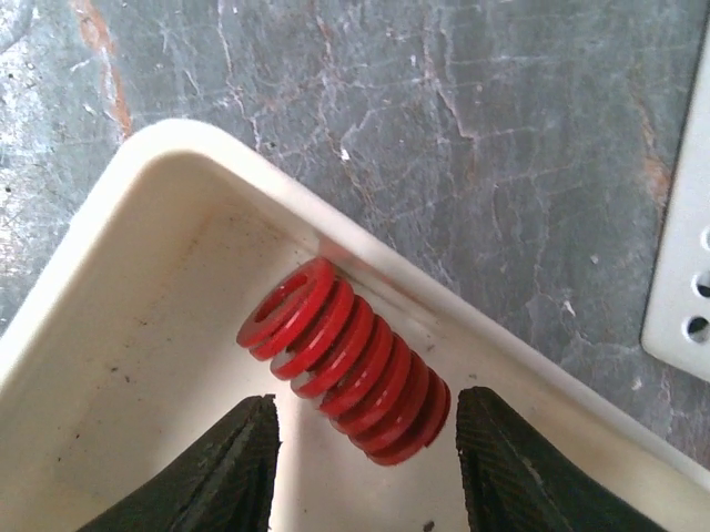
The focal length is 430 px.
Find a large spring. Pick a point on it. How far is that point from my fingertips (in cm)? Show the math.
Where the fingertips would meet: pixel (356, 412), depth ≈ 9.6 cm
Large spring: pixel (324, 340), depth ≈ 9.5 cm
Forward = object depth - fingertip depth = 9.5 - 9.6 = -0.1 cm
Right of the fingertips ≈ -0.7 cm
Down from the fingertips ≈ -1.6 cm
Distance = √(forward² + right² + down²) = √((-0.1)² + (-0.7)² + (-1.6)²) = 1.7 cm
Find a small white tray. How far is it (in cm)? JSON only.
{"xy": [122, 359], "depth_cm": 11.6}
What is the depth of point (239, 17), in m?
0.11
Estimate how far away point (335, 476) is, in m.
0.14
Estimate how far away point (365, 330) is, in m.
0.10
